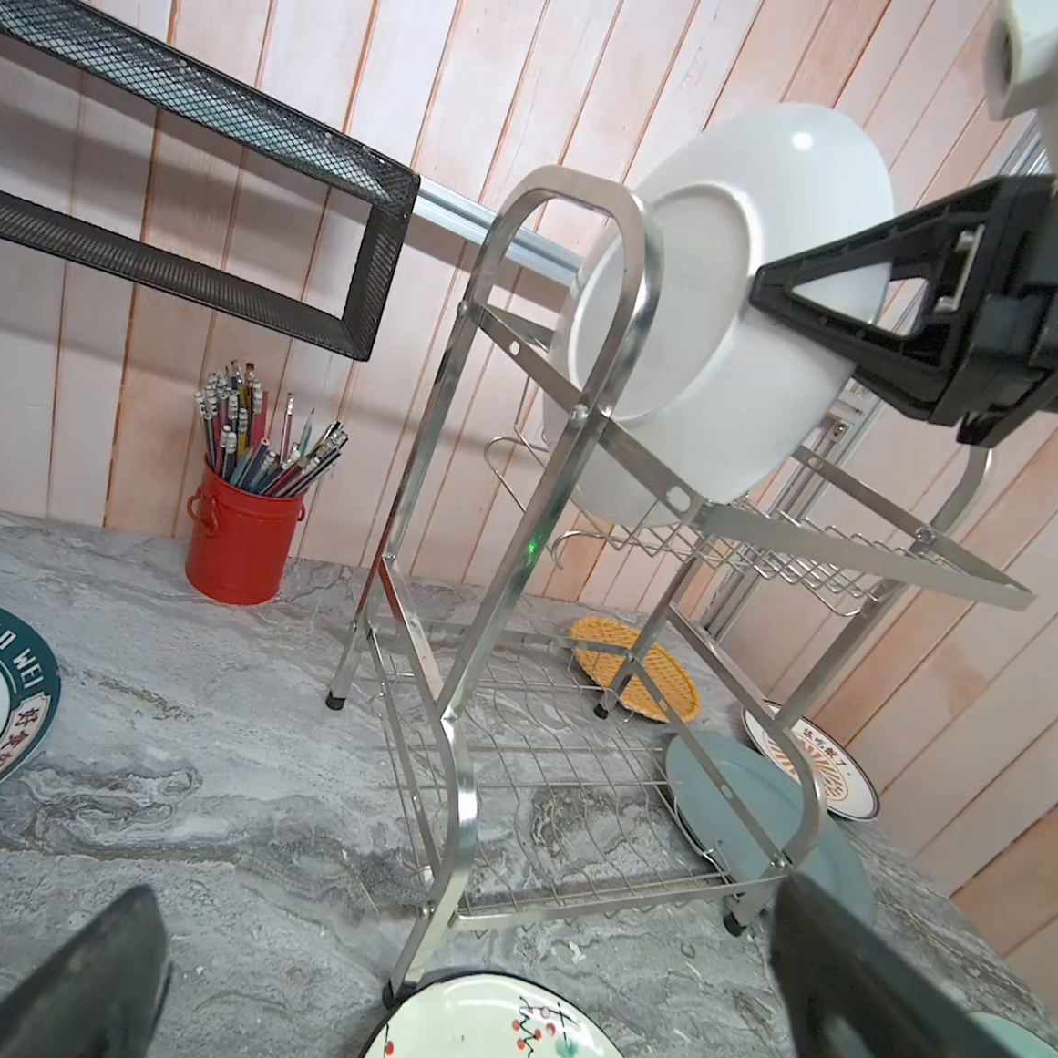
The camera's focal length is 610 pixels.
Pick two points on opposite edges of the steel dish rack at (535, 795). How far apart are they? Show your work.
Real size ≈ 40.8 cm
Opposite edges: (396, 495), (807, 853)
Size in the image = sqrt((807 - 396)^2 + (853 - 495)^2) = 545 px
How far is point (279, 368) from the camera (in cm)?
62.3
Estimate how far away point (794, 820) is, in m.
0.653
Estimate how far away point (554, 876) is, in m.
0.487
